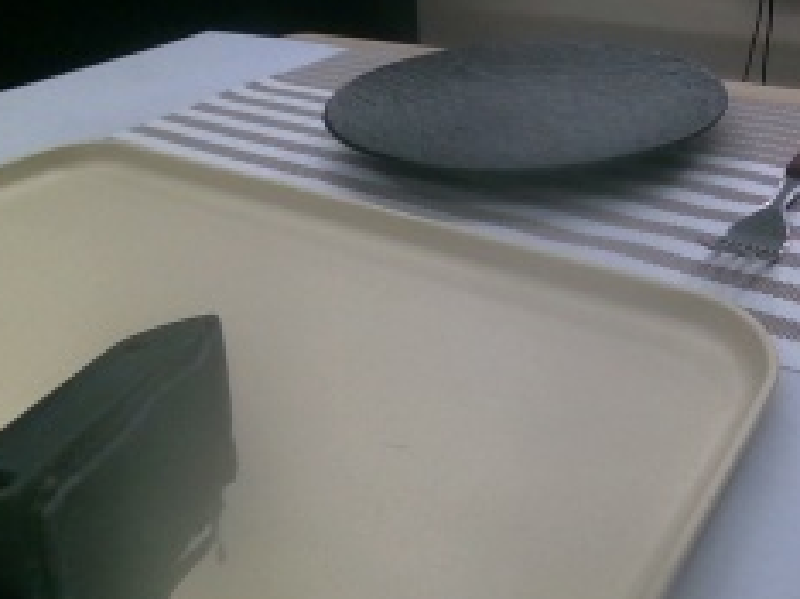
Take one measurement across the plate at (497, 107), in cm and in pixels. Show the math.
Physical size ≈ 20.3 cm
Edges: (329, 106), (726, 106)
Size in pixels = 726 - 329 = 397 px
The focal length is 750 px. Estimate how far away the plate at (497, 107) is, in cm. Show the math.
Distance = focal length · physical size / size in pixels = 750 · 20.3 / 397 = 38.4 cm
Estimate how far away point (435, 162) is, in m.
0.338
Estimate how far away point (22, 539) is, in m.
0.057
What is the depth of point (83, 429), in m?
0.066
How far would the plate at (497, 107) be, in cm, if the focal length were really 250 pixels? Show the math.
Distance = focal length · physical size / size in pixels = 250 · 20.3 / 397 = 12.8 cm
